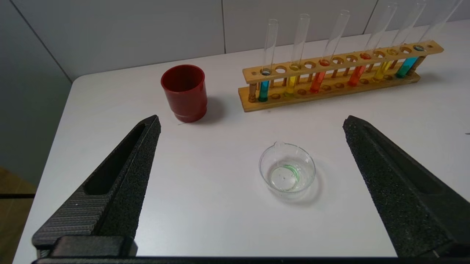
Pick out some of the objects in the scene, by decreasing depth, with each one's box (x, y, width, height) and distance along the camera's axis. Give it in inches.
- wooden test tube rack: [238, 41, 206, 71]; 20.3 in
- red cup: [161, 65, 46, 57]; 19.5 in
- clear glass beaker: [259, 141, 57, 57]; 16.1 in

